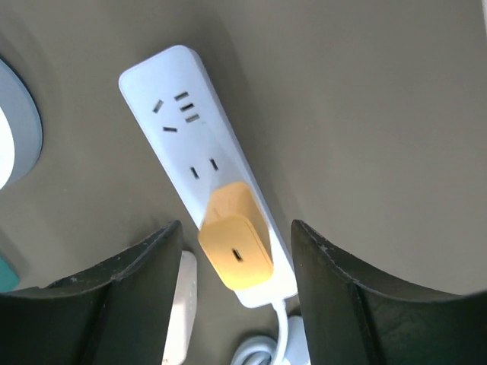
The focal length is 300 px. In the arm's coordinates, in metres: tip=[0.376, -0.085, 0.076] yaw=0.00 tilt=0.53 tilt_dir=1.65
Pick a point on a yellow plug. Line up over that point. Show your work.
Yellow plug: pixel (234, 239)
Going straight down, the gripper lands at: (236, 225)
Gap right in the image ≈ 0.000 m
Gap up in the image ≈ -0.002 m
Image right, in the arm's axes = (cos(yaw), sin(yaw)) = (cos(0.00), sin(0.00)) = (1.000, 0.000)
Image up, in the arm's axes = (-sin(yaw), cos(yaw)) = (0.000, 1.000)
Move = gap right × image right + gap up × image up = 0.000 × (1.000, 0.000) + (-0.002) × (0.000, 1.000) = (0.000, -0.002) m
Goal = tip + move = (0.376, -0.085) + (0.000, -0.002) = (0.376, -0.087) m
Length of the move = √(0.000² + (-0.002)²) = 0.002 m
Already lined up (within 0.02 m)? 0.002 < 0.02, so yes
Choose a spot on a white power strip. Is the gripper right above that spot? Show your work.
White power strip: pixel (183, 141)
Going straight down, the gripper lands at: (236, 225)
Gap right in the image ≈ -0.032 m
Gap up in the image ≈ 0.036 m
Image right, in the arm's axes = (cos(yaw), sin(yaw)) = (cos(0.00), sin(0.00)) = (1.000, 0.000)
Image up, in the arm's axes = (-sin(yaw), cos(yaw)) = (0.000, 1.000)
Move = gap right × image right + gap up × image up = -0.032 × (1.000, 0.000) + 0.036 × (0.000, 1.000) = (-0.032, 0.036) m
Goal = tip + move = (0.376, -0.085) + (-0.032, 0.036) = (0.344, -0.049) m
Length of the move = √((-0.032)² + 0.036²) = 0.048 m
Lined up (within 0.02 m)? 0.048 ≥ 0.02, so no
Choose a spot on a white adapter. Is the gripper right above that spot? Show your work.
White adapter: pixel (181, 303)
Going straight down, the gripper lands at: (236, 225)
Gap right in the image ≈ -0.034 m
Gap up in the image ≈ -0.060 m
Image right, in the arm's axes = (cos(yaw), sin(yaw)) = (cos(0.00), sin(0.00)) = (1.000, 0.000)
Image up, in the arm's axes = (-sin(yaw), cos(yaw)) = (0.000, 1.000)
Move = gap right × image right + gap up × image up = -0.034 × (1.000, 0.000) + (-0.060) × (0.000, 1.000) = (-0.034, -0.060) m
Goal = tip + move = (0.376, -0.085) + (-0.034, -0.060) = (0.342, -0.145) m
Length of the move = √((-0.034)² + (-0.060)²) = 0.069 m
Lined up (within 0.02 m)? 0.069 ≥ 0.02, so no
